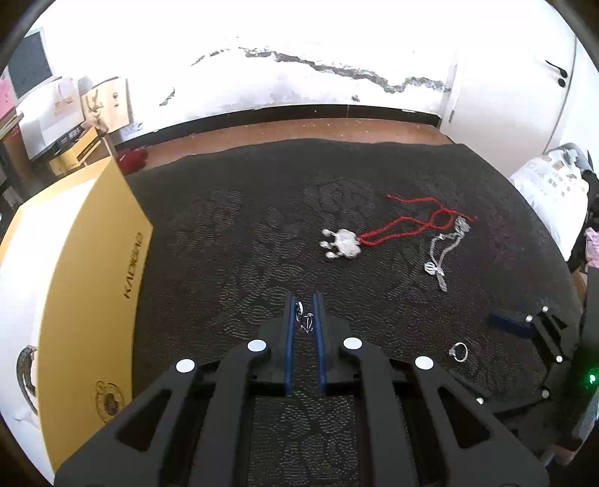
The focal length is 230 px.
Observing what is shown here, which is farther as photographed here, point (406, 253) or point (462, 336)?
point (406, 253)

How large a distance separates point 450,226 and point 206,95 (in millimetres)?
1467

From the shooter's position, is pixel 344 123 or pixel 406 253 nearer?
pixel 406 253

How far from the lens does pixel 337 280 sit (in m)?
0.207

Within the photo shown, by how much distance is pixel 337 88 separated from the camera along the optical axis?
1.241 meters

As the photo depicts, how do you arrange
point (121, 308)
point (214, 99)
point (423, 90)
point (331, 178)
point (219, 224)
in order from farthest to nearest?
point (423, 90), point (214, 99), point (331, 178), point (219, 224), point (121, 308)

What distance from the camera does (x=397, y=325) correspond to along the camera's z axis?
179mm

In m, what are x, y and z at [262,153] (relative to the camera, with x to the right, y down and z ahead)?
(-0.058, -0.138, 0.331)

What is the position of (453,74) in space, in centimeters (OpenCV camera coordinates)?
(115.0, -126.6, 107.5)

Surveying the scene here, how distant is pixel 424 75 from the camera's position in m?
1.159

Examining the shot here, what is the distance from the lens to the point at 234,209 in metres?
0.258

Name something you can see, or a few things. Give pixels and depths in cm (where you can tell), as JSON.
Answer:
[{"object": "white bag", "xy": [550, 187]}, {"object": "silver lock pendant", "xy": [343, 242], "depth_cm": 22.3}, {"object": "small silver earring", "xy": [302, 318], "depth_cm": 18.5}, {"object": "yellow jewelry box", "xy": [94, 285]}, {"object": "black patterned cloth", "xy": [240, 240], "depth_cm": 23.2}, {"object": "silver chain necklace", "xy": [442, 249]}]

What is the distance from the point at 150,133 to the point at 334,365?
1.719m

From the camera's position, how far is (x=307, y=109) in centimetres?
133.2

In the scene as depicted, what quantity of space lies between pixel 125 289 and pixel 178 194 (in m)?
0.156

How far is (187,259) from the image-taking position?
0.217 m

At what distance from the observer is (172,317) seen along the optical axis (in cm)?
17.9

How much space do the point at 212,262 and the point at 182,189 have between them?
138mm
